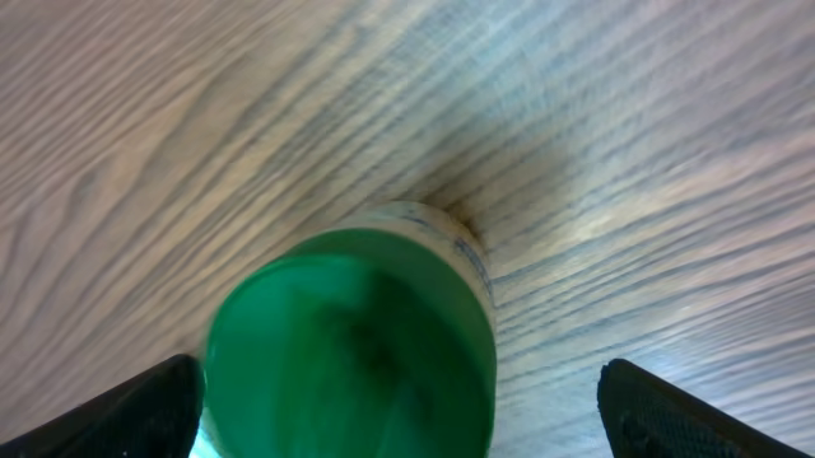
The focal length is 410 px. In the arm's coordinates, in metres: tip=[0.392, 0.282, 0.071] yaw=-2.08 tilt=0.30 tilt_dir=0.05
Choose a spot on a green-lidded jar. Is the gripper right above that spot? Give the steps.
Green-lidded jar: at (349, 361)
Going straight down, the gripper lands at: (403, 378)
Gap right in the image: about -0.010 m
Gap up in the image: about 0.008 m
Image right, in the arm's axes = (cos(yaw), sin(yaw)) = (cos(-2.08), sin(-2.08)) = (-0.487, -0.873)
Image up, in the arm's axes = (-sin(yaw), cos(yaw)) = (0.873, -0.487)
Move = gap right * image right + gap up * image up = -0.010 * (-0.487, -0.873) + 0.008 * (0.873, -0.487) = (0.012, 0.005) m
Target = tip + move = (0.392, 0.282) + (0.012, 0.005) = (0.404, 0.287) m
Distance to move = sqrt(0.012^2 + 0.005^2) = 0.013 m
Lined up (within 0.02 m)? 0.013 < 0.02, so yes
